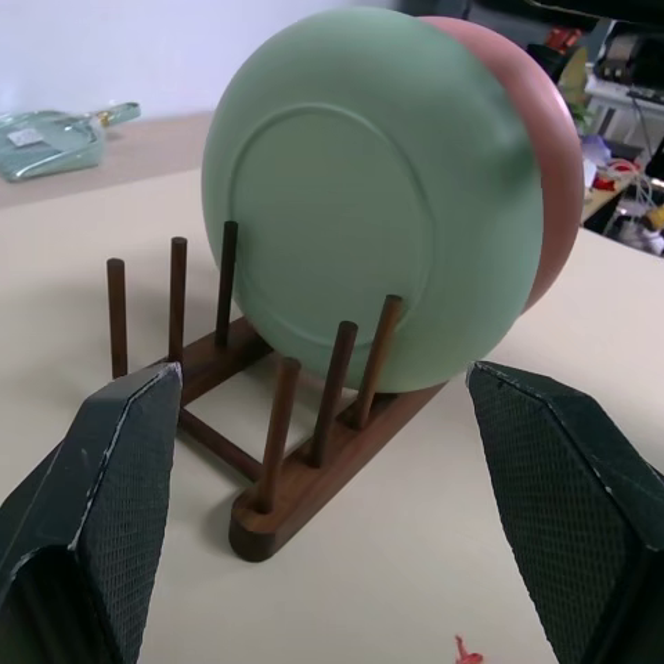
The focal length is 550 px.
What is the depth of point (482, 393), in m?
0.100
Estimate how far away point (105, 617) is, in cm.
6.4
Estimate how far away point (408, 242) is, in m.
0.239
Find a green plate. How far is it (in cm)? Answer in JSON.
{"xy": [372, 166], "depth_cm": 23.4}
